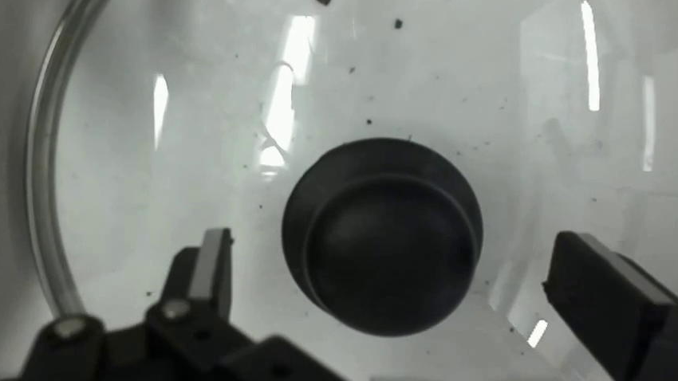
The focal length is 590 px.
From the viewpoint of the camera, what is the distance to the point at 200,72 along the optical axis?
20.3 centimetres

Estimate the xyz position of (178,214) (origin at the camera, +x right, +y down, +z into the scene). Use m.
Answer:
(-0.061, 0.009, 0.216)

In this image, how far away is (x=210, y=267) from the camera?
0.432 ft

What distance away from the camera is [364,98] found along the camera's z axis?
0.21 meters

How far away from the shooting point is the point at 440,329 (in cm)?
22.7

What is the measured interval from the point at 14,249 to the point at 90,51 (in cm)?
8.5

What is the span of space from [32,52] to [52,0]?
20 mm

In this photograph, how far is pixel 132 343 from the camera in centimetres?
10.9

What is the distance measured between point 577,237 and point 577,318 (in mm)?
20

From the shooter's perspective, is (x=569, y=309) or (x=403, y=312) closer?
(x=569, y=309)

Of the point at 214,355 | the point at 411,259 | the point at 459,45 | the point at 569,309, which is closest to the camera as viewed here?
the point at 214,355

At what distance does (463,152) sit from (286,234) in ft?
0.22

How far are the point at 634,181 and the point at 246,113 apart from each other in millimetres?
136

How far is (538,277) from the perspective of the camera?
222 mm

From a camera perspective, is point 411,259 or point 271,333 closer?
point 411,259

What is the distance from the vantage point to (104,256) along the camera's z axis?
220mm

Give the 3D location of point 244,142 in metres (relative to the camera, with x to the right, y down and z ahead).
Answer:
(-0.034, -0.018, 0.209)

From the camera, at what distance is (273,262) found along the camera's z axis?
0.22 m

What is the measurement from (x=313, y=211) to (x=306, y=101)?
4.2cm

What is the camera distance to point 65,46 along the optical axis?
0.657 feet

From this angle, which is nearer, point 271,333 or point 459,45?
point 459,45

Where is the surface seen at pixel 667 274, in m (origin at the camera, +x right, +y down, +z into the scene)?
(0.116, 0.030, 0.222)

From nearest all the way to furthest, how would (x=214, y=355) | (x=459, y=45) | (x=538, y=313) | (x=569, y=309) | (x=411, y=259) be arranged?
1. (x=214, y=355)
2. (x=569, y=309)
3. (x=411, y=259)
4. (x=459, y=45)
5. (x=538, y=313)
